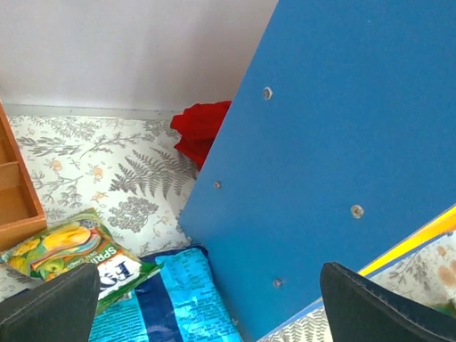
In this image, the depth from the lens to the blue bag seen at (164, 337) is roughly 16.4 inches.
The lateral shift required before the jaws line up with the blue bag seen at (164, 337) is 2.2 inches left.
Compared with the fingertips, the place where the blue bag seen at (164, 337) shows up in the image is lower.
